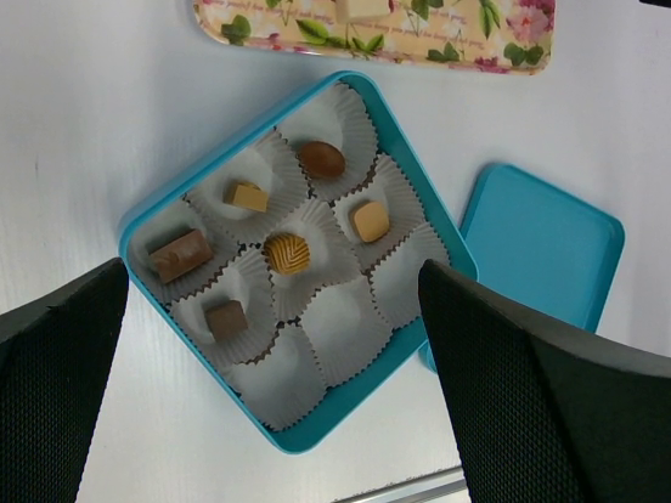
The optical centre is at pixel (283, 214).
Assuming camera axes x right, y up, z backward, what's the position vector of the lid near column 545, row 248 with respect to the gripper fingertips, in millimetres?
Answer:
(241, -13, -280)
